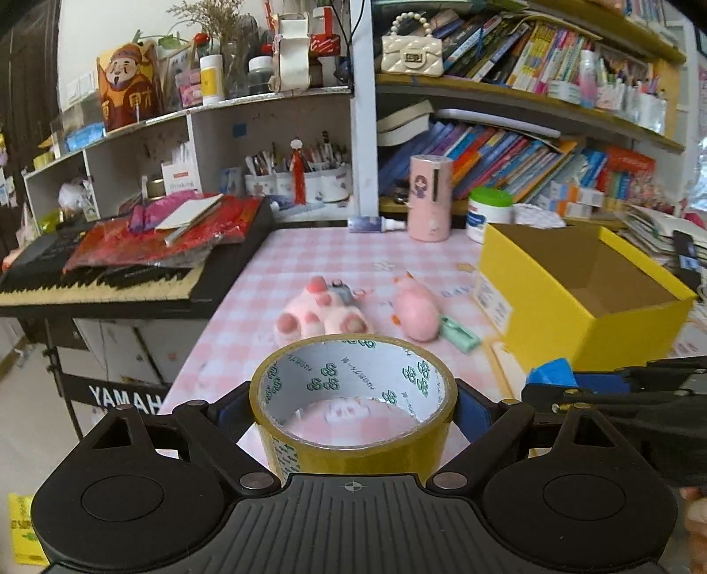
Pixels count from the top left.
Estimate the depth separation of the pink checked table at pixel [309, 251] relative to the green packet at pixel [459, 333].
0.228 m.
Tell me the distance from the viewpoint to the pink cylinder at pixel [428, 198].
0.585 m.
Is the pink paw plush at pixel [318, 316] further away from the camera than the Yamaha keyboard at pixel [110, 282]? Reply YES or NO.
NO.
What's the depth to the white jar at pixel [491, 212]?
0.581 m.
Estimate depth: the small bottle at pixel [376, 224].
0.661 m.
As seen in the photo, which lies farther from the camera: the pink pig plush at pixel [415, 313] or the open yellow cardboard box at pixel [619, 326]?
The pink pig plush.
